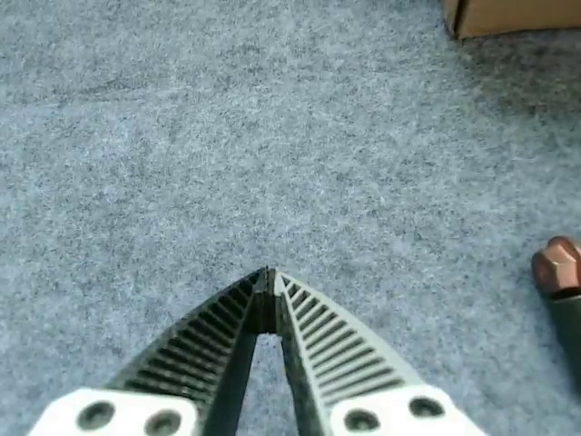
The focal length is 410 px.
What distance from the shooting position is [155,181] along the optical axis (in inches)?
6.14

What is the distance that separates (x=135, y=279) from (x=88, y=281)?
1.8 cm

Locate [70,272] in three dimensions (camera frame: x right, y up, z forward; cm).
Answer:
(-7.9, -2.2, 15.4)

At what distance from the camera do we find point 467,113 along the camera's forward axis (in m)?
0.146

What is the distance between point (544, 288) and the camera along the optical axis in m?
0.124

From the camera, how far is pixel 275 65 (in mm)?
159

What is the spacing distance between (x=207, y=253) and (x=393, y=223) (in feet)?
0.216

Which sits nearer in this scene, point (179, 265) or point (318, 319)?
point (318, 319)

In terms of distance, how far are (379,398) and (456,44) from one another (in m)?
0.130

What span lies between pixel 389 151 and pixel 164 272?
9.1cm

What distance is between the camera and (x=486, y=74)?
14.8cm

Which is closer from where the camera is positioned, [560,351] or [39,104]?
[560,351]

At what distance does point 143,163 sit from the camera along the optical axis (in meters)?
0.158

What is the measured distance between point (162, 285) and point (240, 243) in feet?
0.103

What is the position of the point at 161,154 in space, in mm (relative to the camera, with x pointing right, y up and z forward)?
(-47, 22, 158)

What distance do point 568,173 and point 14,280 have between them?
0.661ft

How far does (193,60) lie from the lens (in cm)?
16.4

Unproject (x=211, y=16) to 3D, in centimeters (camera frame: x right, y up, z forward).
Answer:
(-2.9, 7.9, 16.7)

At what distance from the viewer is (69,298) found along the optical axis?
15.2 cm

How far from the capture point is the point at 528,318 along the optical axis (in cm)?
12.9
